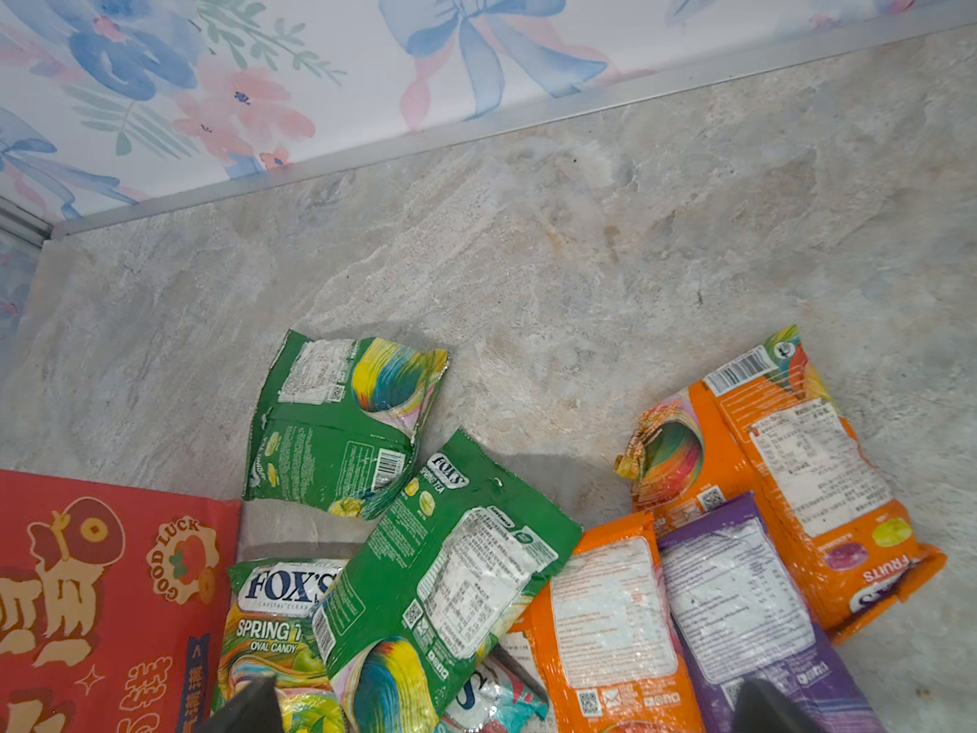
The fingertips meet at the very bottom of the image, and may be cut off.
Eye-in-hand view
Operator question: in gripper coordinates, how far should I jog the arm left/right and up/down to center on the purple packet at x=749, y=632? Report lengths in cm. right 11.3 cm, then down 9.0 cm
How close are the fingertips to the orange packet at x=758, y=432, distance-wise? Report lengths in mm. 213 mm
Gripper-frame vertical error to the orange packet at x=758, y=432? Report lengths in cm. down 2.7 cm
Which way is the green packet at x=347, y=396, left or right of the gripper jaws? left
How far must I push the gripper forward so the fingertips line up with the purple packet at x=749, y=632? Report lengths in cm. 9.6 cm
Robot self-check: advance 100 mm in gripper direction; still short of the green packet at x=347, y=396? yes
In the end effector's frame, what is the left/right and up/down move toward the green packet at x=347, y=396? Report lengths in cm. left 11.5 cm, then down 5.1 cm
